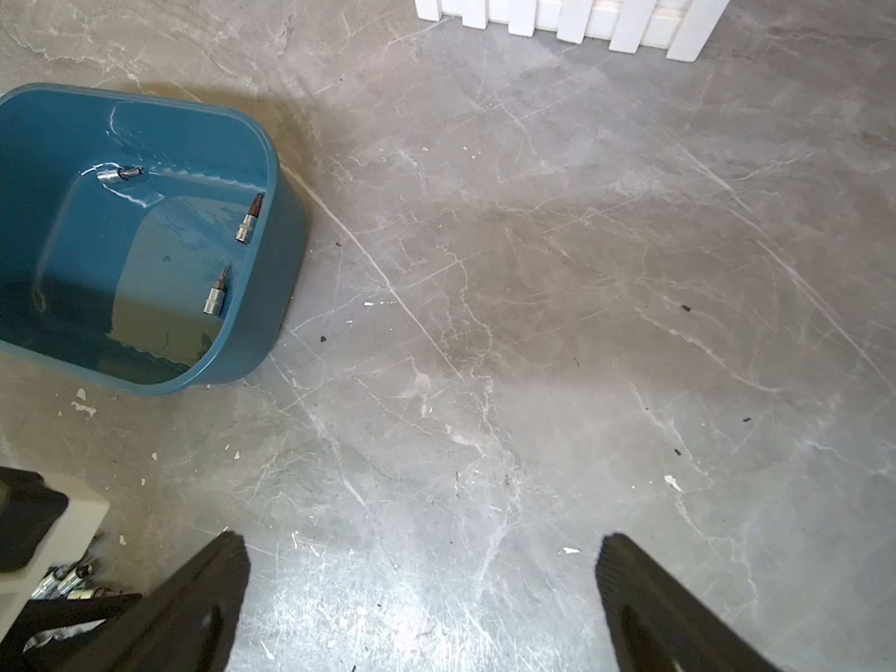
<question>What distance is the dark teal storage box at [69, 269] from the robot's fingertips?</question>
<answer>36.8 cm</answer>
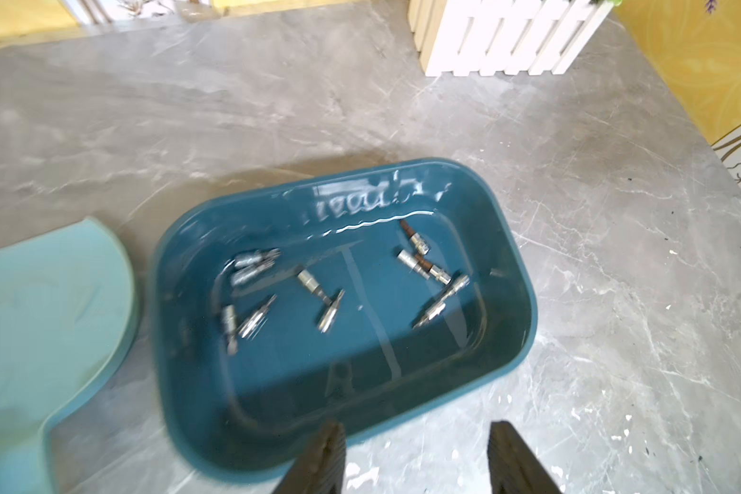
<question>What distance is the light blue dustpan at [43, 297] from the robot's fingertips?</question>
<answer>29.6 cm</answer>
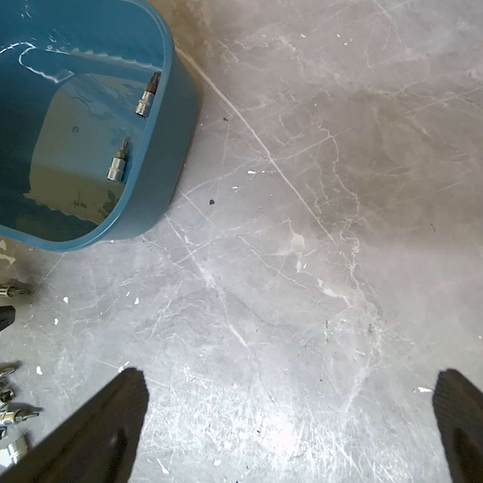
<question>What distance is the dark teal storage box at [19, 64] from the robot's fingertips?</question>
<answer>37.2 cm</answer>
